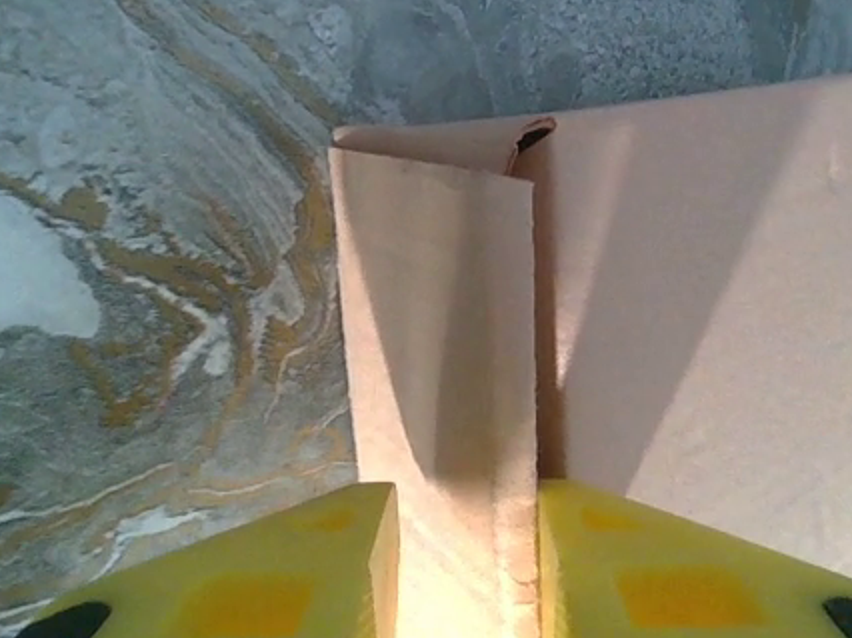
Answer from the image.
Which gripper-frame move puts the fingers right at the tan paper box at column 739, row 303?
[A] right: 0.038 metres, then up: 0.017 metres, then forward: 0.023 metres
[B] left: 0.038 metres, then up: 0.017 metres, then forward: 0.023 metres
A
